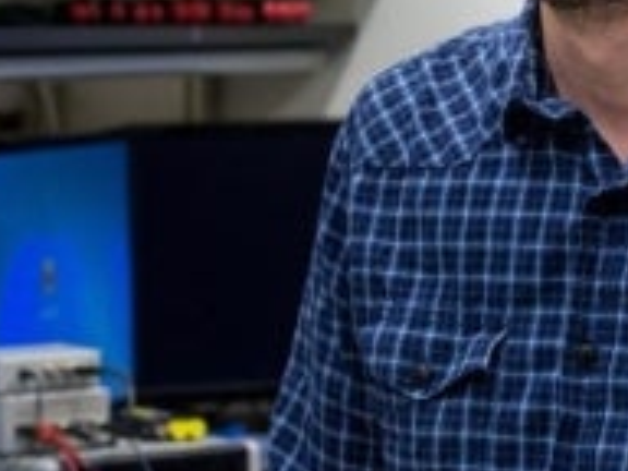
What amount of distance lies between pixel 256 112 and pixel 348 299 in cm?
219

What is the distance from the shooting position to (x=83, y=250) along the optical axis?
3.10m

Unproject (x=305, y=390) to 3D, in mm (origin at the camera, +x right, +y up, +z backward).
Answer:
(-6, -109, -1547)

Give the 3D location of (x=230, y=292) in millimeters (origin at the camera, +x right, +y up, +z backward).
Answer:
(-124, -85, -3261)

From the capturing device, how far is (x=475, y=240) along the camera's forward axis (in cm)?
143

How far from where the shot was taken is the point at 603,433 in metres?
1.35

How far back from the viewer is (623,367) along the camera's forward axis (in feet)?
4.44

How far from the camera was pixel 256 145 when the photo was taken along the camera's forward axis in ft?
10.7

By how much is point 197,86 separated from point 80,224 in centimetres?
63

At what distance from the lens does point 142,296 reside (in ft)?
10.5

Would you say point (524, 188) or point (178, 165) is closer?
point (524, 188)

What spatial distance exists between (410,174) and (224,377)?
1.81m

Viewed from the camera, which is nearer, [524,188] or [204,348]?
[524,188]

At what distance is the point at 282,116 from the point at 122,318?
2.03 ft

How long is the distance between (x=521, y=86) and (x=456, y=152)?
67 millimetres

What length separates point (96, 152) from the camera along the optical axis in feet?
10.3

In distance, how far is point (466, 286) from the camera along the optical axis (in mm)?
1428

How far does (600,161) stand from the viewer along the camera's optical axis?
139cm

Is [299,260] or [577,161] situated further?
[299,260]

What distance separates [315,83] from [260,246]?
450mm

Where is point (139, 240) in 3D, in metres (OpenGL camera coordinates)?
(-0.25, -0.01, -3.19)
